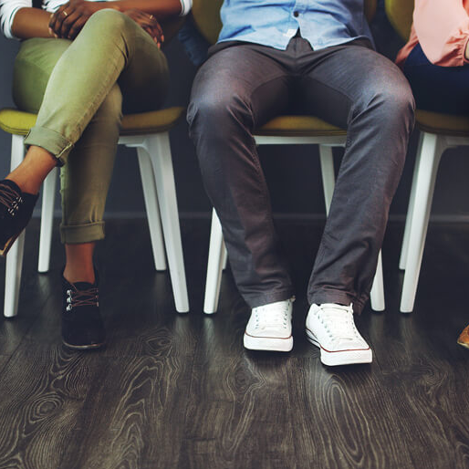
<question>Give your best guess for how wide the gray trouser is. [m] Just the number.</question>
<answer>0.47</answer>
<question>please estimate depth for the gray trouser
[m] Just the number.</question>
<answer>2.21</answer>
